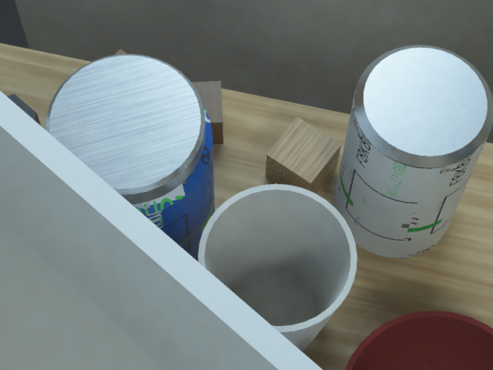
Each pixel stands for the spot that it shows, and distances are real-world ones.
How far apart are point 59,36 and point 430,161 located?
85.7 centimetres

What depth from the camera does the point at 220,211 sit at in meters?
0.553

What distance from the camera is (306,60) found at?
4.071ft

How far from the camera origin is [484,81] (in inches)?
21.46

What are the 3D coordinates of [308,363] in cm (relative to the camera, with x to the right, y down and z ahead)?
(2.3, 6.7, 43.4)

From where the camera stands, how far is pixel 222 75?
1.310 meters

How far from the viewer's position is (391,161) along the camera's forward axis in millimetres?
531

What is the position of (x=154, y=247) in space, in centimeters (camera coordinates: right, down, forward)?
(-3.6, 2.5, 45.3)

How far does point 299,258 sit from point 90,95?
148 mm

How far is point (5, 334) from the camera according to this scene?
611 millimetres

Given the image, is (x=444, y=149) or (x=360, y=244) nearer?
(x=444, y=149)

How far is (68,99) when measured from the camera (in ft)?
1.751

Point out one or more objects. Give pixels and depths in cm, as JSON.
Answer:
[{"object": "cube", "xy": [303, 157], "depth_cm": 62.7}, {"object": "cup", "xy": [282, 257], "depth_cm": 61.3}]

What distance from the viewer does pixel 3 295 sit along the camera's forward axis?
0.620 m

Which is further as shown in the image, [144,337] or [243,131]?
[243,131]

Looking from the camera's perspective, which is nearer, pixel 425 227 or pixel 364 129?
pixel 364 129

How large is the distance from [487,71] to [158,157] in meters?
0.727

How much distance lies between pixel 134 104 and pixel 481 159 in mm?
228
